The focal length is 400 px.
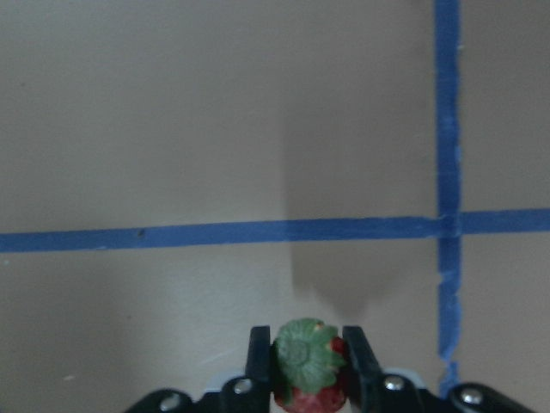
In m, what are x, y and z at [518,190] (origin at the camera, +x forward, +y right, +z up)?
(0.165, 0.100, 0.007)

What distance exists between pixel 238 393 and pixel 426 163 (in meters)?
0.117

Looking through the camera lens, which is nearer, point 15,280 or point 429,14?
point 429,14

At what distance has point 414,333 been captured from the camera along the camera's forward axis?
179 mm

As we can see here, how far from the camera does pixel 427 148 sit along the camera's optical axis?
6.58 inches

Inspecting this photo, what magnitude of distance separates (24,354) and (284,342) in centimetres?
15.3

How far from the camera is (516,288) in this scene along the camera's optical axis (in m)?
0.170

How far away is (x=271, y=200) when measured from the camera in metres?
0.179

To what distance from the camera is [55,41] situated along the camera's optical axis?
0.181m

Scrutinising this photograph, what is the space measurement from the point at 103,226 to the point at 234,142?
0.076 m

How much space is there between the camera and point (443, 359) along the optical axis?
178mm

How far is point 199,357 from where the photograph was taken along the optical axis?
0.193 metres

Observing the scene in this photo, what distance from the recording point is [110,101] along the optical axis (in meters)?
0.182

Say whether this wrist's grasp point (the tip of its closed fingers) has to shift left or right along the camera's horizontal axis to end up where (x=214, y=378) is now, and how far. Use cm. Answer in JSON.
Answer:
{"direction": "left", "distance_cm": 4.2}

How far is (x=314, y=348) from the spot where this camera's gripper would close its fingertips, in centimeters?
2.8

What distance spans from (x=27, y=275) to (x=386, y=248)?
0.581 ft

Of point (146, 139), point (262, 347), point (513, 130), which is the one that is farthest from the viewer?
point (146, 139)

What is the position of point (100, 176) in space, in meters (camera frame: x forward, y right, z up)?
(0.188, -0.083, 0.015)

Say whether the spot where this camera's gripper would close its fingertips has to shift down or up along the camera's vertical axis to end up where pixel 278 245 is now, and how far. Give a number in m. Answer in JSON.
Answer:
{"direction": "up", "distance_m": 0.041}

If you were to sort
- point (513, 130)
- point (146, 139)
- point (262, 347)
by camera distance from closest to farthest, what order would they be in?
1. point (262, 347)
2. point (513, 130)
3. point (146, 139)

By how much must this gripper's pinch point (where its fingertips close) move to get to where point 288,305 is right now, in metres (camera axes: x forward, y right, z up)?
(0.024, -0.007, 0.013)

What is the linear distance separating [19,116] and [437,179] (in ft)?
0.637

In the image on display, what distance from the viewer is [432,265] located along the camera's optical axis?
0.173 metres

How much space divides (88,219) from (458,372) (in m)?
0.186

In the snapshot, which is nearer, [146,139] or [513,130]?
[513,130]

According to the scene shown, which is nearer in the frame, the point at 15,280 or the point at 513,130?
the point at 513,130

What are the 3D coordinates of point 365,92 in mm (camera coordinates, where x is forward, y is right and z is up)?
(167, 38, 48)
